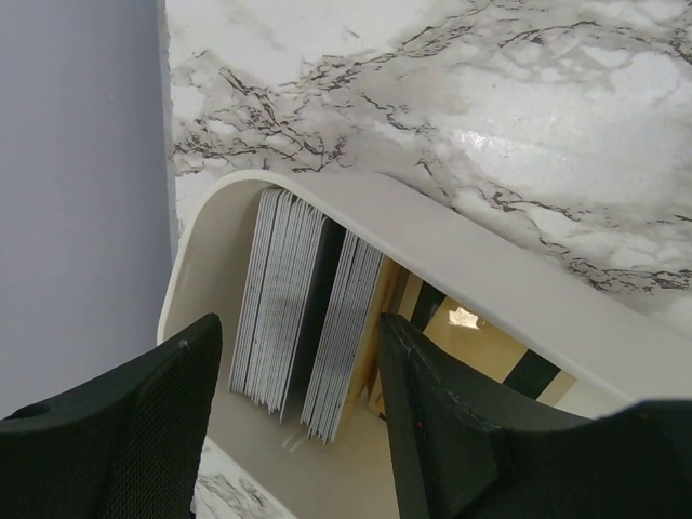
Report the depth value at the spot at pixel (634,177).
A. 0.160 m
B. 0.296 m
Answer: A. 0.160 m
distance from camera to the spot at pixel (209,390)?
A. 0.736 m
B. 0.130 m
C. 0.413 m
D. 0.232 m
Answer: B. 0.130 m
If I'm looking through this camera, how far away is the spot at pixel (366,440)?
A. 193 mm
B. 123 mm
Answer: A. 193 mm
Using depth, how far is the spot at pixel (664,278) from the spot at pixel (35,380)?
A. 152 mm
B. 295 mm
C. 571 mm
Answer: B. 295 mm
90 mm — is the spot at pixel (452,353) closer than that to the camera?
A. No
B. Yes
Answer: A. No
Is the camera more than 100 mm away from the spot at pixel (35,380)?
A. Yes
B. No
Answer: A. Yes
